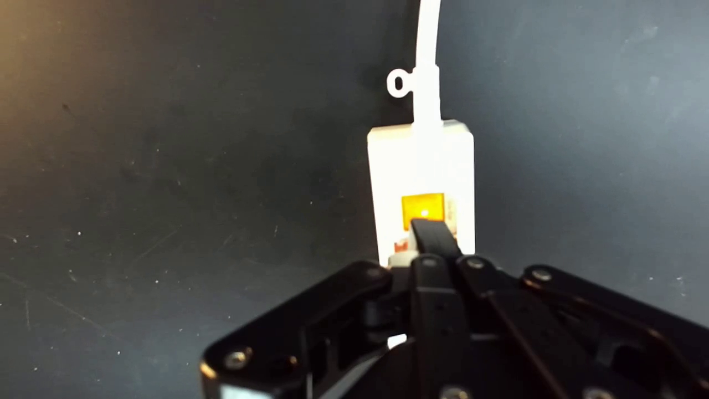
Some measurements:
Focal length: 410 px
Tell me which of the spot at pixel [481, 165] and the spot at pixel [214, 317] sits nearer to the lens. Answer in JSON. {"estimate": "spot at pixel [481, 165]"}
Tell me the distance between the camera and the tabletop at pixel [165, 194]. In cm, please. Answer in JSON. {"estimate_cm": 24.7}
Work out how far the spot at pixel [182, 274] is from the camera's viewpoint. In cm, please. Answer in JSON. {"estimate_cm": 26.8}
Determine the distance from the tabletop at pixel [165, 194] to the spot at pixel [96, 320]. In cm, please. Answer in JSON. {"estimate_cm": 11.7}
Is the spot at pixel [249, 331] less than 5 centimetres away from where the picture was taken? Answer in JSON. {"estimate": false}
